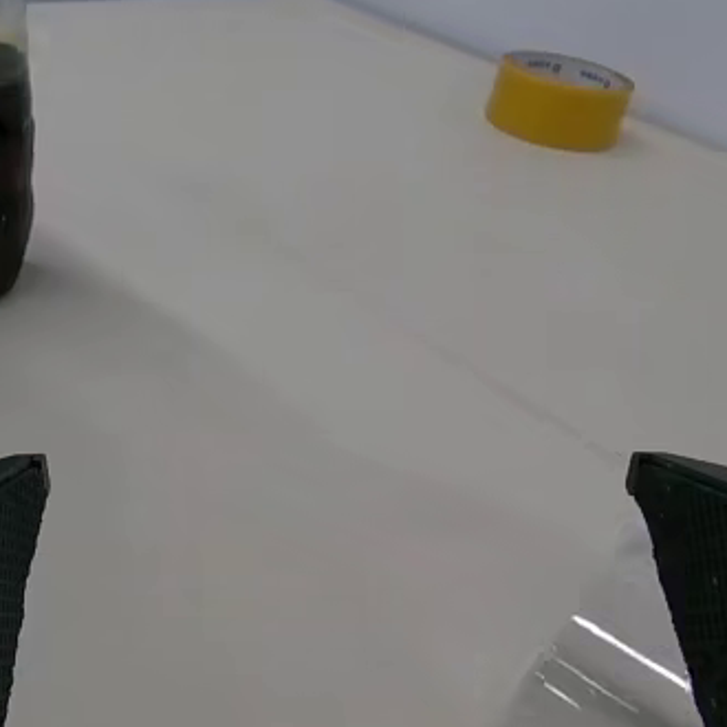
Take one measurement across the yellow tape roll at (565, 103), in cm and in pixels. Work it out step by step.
Actual size ≈ 8.2 cm
Edge pixels: (495, 84), (622, 119)
Size in the image = √((622 − 495)² + (119 − 84)²) = 132 px
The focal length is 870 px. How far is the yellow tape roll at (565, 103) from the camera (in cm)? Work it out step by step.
Distance = focal length × actual size / size in the image = 870 × 8.2 / 132 = 54.0 cm
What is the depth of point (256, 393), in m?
0.297
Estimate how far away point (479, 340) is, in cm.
34.5
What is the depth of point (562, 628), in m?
0.229
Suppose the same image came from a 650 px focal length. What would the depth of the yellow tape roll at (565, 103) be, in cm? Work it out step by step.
Distance = focal length × actual size / size in the image = 650 × 8.2 / 132 = 40.4 cm
